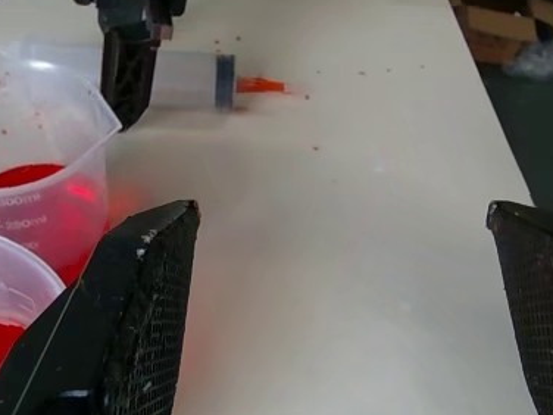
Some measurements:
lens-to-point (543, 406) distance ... 83mm
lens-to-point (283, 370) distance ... 269mm
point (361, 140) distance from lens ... 379mm
